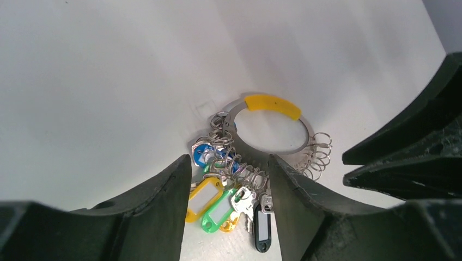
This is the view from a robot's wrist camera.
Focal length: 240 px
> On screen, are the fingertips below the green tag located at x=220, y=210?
No.
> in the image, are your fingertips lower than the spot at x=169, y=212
No.
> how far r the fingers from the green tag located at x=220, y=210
93 mm away.
